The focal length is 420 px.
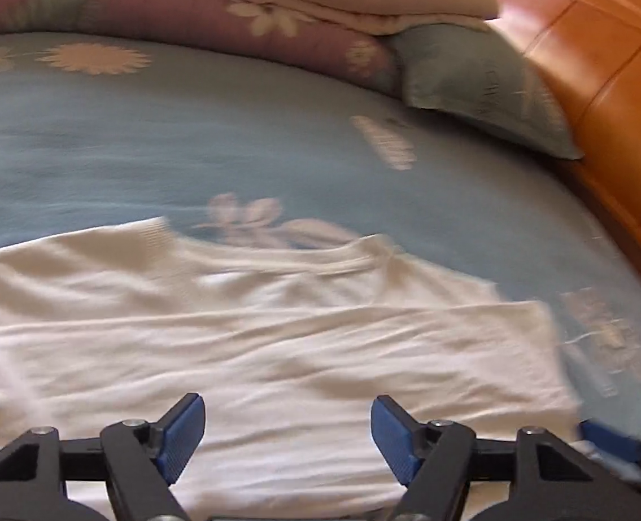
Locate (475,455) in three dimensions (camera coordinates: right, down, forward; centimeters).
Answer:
(3.8, 4.5, 8.8)

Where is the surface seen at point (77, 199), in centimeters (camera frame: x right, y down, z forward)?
(-16.5, -4.6, 25.3)

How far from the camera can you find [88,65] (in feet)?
1.41

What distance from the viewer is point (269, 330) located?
0.734 feet

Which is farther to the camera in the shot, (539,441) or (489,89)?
(489,89)

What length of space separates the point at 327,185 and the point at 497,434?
0.25 metres

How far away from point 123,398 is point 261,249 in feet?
0.46

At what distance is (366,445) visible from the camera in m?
0.19

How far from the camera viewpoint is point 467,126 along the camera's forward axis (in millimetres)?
792

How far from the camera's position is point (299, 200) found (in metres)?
0.34

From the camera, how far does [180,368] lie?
187mm

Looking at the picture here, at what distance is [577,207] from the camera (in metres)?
0.73

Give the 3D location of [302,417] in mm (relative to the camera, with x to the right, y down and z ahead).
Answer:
(-8, 74, 190)

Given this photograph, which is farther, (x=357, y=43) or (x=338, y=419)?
(x=357, y=43)

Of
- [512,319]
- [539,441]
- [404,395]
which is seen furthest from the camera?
[512,319]

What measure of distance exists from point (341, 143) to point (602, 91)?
720 mm

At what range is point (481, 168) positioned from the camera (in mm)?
620

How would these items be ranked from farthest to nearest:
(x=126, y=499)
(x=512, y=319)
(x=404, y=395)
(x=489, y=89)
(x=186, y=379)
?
(x=489, y=89)
(x=512, y=319)
(x=404, y=395)
(x=186, y=379)
(x=126, y=499)

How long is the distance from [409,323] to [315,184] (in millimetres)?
160

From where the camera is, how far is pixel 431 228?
398mm

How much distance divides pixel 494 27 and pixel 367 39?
12.62 inches

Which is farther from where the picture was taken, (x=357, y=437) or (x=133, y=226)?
(x=133, y=226)

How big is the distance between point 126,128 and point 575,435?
44.8 centimetres
